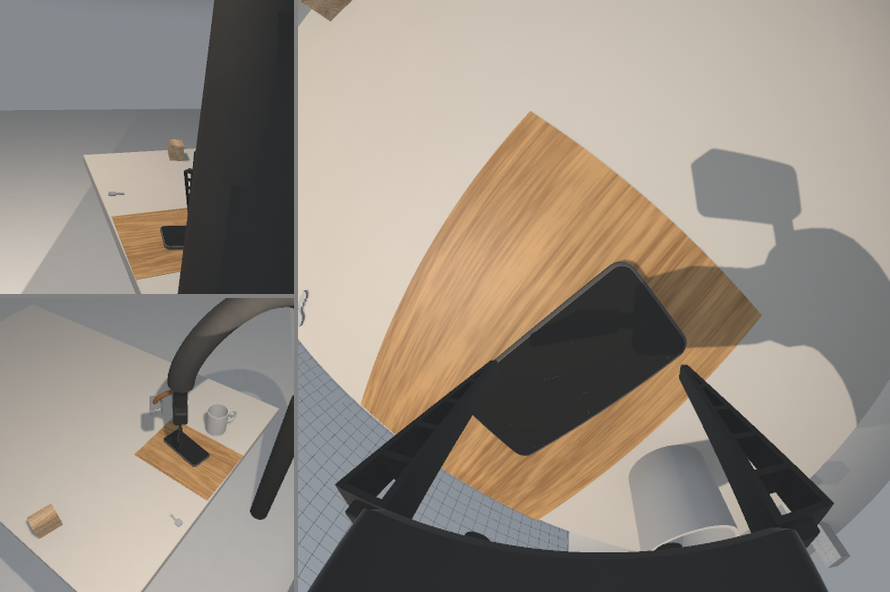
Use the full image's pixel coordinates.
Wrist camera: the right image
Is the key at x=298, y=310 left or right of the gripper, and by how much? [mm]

For the key at x=298, y=310: 275 mm left.

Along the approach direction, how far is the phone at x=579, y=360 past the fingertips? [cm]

About 3.3 cm, forward only.

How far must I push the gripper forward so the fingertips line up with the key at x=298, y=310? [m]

About 0.027 m, forward only.

